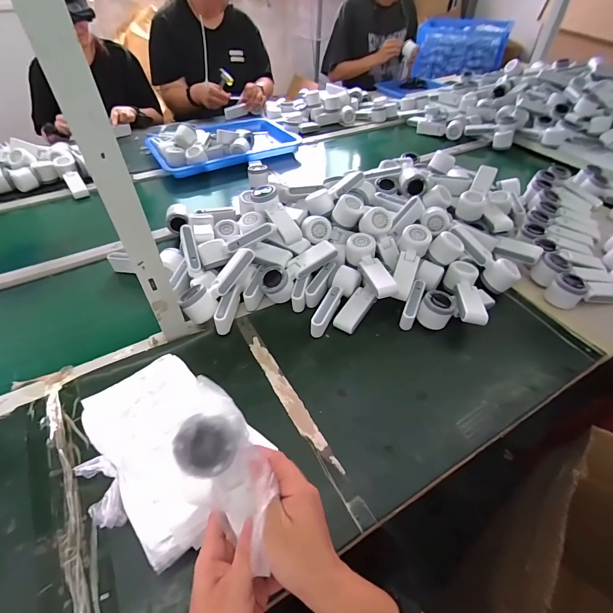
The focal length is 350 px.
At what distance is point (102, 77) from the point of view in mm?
1374

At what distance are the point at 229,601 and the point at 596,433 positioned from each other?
766mm

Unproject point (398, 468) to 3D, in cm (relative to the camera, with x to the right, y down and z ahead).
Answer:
(12.9, 22.6, 49.0)

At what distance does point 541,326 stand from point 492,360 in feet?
0.49

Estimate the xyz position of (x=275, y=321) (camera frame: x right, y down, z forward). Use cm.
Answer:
(-5.9, 3.0, 67.2)

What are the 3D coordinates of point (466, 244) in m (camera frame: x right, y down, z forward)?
(0.337, -0.129, 0.736)

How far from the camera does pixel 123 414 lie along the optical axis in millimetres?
477

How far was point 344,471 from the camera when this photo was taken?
0.48 metres

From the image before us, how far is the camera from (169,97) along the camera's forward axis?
1.58 metres

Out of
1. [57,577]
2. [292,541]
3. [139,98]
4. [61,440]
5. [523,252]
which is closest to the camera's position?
[292,541]

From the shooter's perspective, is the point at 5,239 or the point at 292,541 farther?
the point at 5,239

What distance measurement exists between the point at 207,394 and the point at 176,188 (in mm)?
851

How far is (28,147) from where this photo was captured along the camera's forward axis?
103.2 centimetres

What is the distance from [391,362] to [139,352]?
44.6 cm

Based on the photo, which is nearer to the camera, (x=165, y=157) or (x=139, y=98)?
(x=165, y=157)

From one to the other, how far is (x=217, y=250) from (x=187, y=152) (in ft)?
1.80

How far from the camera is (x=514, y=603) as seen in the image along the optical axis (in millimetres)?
603

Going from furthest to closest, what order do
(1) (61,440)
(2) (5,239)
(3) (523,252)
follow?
(2) (5,239) > (3) (523,252) > (1) (61,440)

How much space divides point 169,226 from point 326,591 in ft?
2.58

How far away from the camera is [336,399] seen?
56.0 centimetres

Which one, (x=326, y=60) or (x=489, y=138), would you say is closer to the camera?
(x=489, y=138)

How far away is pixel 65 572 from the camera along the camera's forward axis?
403mm

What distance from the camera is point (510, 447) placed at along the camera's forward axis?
4.150ft
